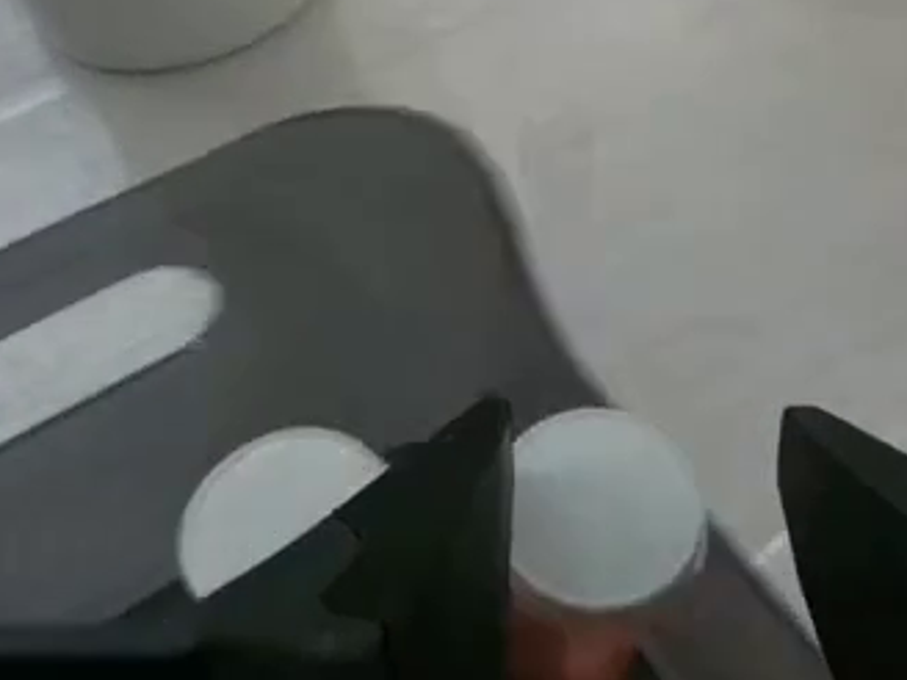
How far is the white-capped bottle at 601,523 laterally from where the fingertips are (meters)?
left: 0.006 meters
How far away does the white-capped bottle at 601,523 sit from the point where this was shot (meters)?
0.106 meters
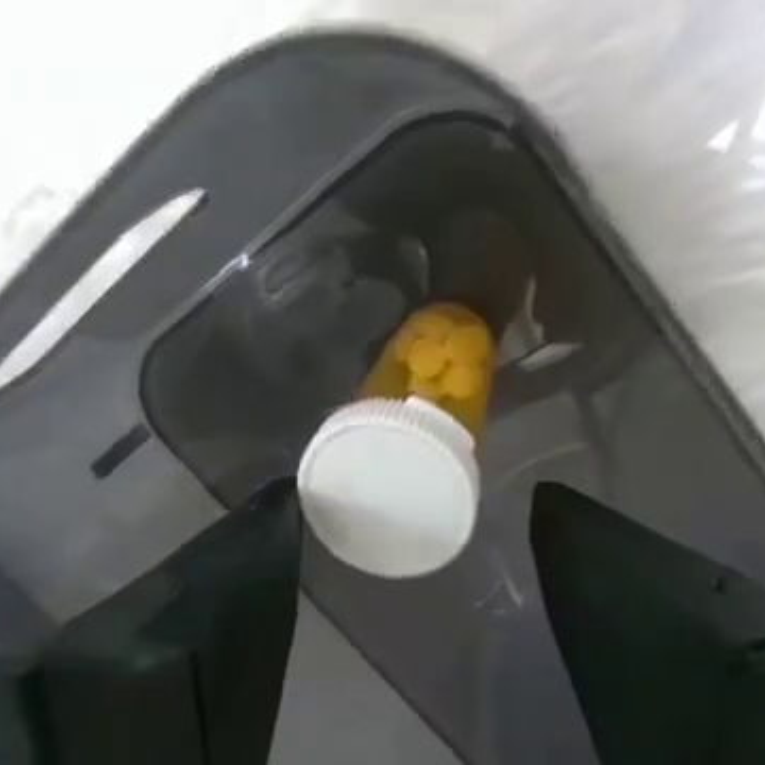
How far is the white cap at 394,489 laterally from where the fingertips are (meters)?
left: 0.005 meters
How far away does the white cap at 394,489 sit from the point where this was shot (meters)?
0.102 meters
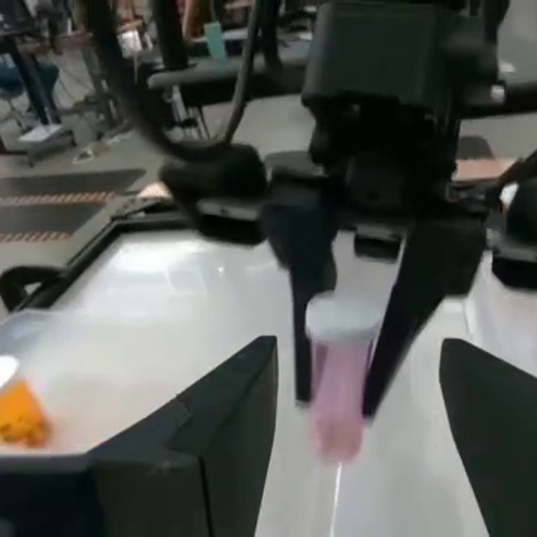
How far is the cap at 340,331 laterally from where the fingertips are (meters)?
left: 0.002 meters
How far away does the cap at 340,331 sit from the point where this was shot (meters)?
0.167 meters
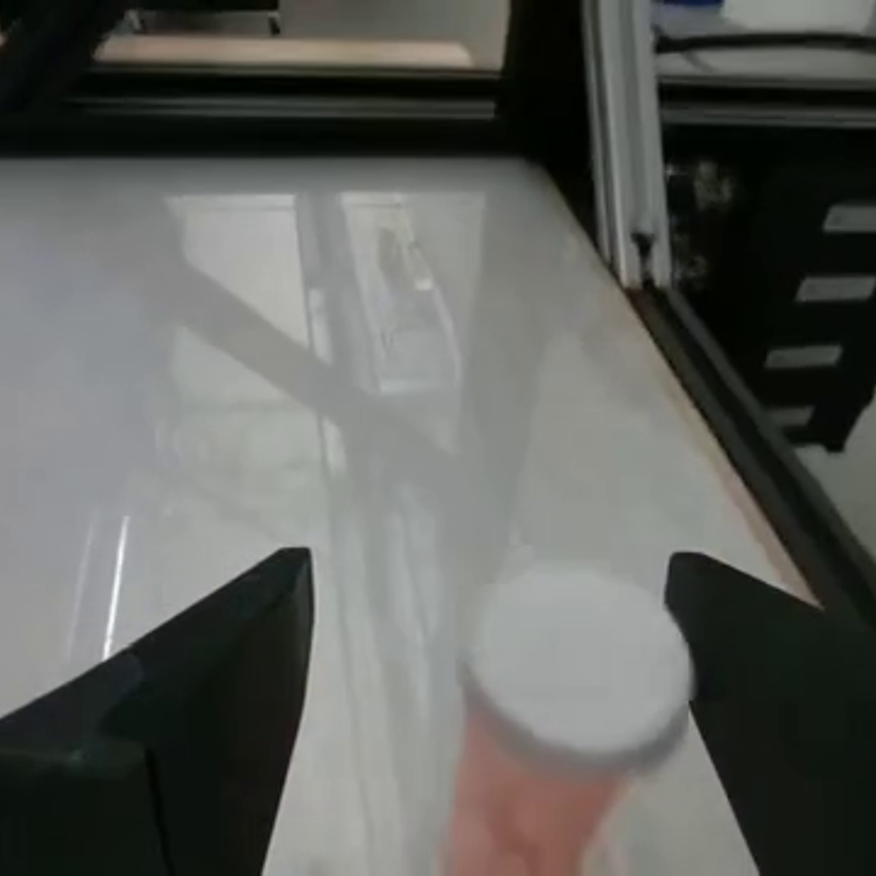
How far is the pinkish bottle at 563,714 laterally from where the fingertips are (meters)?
right: 0.004 meters
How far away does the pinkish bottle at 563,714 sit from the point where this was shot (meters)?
0.077 meters
